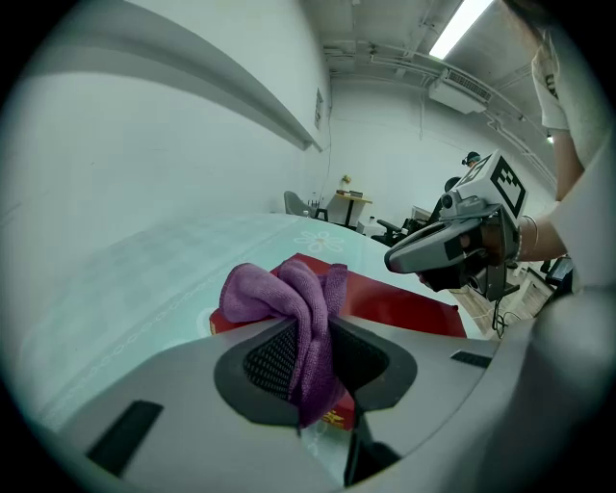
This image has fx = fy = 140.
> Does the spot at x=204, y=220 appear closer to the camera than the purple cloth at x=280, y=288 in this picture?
Nope
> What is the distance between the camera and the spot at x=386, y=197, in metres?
2.397 metres
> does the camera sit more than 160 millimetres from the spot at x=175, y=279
Yep
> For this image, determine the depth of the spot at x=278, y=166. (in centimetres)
129.0 centimetres
